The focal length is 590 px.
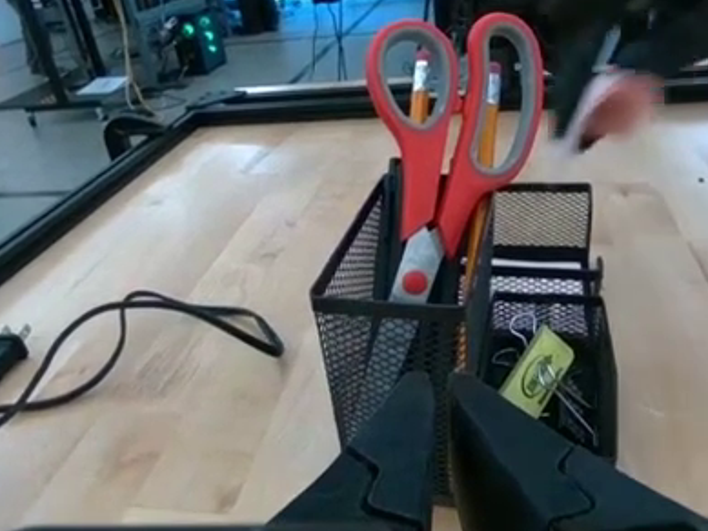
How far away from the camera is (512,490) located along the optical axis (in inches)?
2.62

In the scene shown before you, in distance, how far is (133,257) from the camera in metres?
0.469

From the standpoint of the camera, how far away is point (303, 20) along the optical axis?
4.987 meters

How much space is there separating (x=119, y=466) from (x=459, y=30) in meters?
0.520

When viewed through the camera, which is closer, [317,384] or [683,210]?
[317,384]

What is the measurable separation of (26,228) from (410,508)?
0.530m

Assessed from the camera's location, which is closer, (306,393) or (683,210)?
(306,393)

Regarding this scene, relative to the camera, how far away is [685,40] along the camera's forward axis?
29.0 centimetres

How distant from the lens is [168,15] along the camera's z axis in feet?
14.202

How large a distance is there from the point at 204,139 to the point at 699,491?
0.624 metres

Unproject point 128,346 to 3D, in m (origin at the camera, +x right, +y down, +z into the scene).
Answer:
(-0.139, 0.050, 0.367)

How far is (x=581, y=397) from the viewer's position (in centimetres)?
26.5

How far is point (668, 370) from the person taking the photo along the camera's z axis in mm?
288

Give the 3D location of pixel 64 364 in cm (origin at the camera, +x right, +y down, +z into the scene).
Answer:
(-17.4, 6.0, 35.8)

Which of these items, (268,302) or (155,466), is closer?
(155,466)

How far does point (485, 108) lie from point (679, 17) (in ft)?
0.428

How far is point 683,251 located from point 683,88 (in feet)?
1.058

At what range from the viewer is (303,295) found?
1.284 feet

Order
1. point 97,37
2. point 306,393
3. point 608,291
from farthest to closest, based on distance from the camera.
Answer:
point 97,37 > point 608,291 > point 306,393

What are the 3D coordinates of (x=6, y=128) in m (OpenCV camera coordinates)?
(-2.368, -0.933, 4.132)

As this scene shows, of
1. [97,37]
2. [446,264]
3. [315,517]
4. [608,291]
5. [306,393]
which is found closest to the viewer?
[315,517]

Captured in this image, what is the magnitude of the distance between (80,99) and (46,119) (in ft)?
1.406

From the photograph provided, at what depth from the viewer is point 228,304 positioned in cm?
39.4
